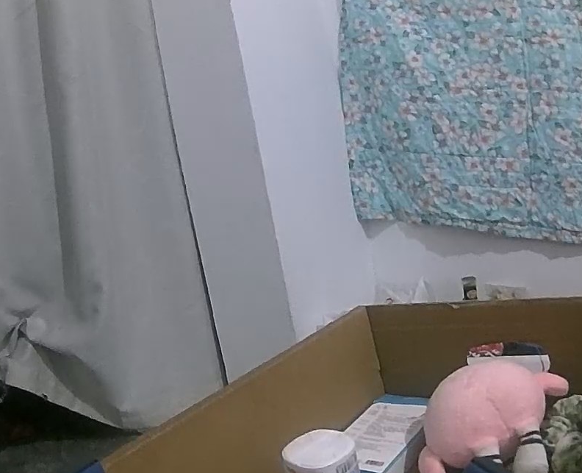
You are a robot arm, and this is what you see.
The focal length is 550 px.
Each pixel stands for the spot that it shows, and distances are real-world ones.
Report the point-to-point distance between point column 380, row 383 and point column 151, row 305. 0.88m.
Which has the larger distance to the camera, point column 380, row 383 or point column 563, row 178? Point column 563, row 178.
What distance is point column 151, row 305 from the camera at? 1.29m.
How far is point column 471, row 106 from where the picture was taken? 1.58m.
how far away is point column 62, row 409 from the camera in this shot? 1.19m.
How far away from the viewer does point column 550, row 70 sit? 1.48m.
